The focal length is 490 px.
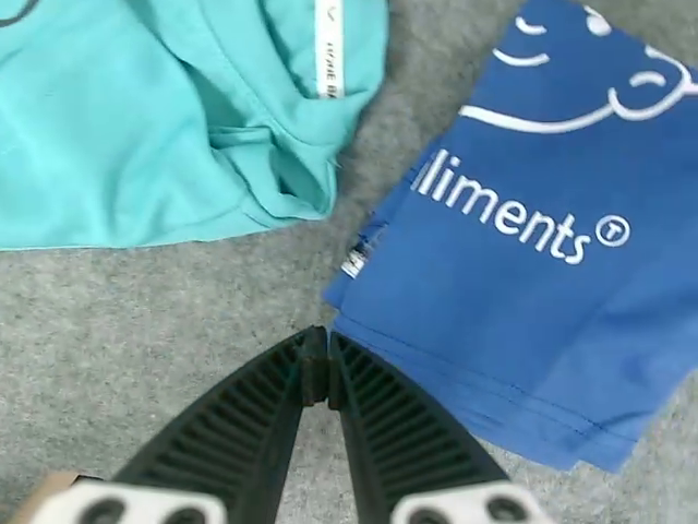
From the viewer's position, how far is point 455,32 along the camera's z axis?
8.22 inches

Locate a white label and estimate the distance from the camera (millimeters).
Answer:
(329, 50), 190 millimeters

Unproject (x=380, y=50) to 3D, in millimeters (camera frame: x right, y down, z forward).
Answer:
(8, -84, 195)

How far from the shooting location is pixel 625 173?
0.637ft

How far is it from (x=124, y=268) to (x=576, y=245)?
20.2 centimetres

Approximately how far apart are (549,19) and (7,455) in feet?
1.088

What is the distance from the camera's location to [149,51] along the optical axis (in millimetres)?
186

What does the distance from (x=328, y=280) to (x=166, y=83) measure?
109 millimetres

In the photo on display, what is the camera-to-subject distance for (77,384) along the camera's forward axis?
24.8 centimetres

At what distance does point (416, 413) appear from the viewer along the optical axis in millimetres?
99

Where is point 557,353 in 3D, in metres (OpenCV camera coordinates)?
(0.084, 0.038, 0.209)

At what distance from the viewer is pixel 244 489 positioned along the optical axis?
80mm

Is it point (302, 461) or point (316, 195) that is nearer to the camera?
point (316, 195)

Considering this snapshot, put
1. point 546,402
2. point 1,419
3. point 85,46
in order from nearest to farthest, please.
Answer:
1. point 85,46
2. point 546,402
3. point 1,419

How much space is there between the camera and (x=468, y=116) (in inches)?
7.46

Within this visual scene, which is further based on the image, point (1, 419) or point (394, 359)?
point (1, 419)

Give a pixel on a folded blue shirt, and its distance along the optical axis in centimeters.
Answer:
(546, 251), 20.3 centimeters

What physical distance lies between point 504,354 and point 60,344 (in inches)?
8.28

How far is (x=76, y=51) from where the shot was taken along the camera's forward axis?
0.188 meters
